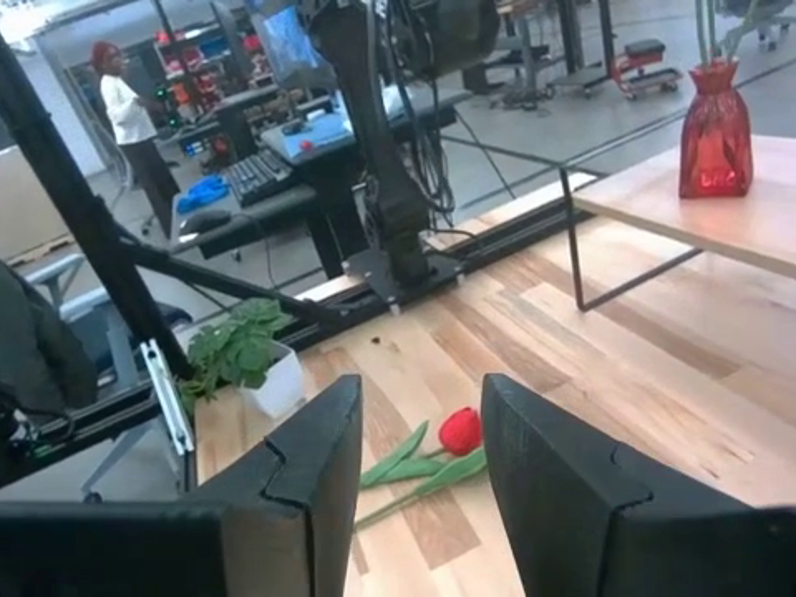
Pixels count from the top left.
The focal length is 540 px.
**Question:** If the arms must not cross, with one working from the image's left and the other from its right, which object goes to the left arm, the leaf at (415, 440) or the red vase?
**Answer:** the leaf

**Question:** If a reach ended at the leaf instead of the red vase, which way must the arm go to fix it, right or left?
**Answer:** right

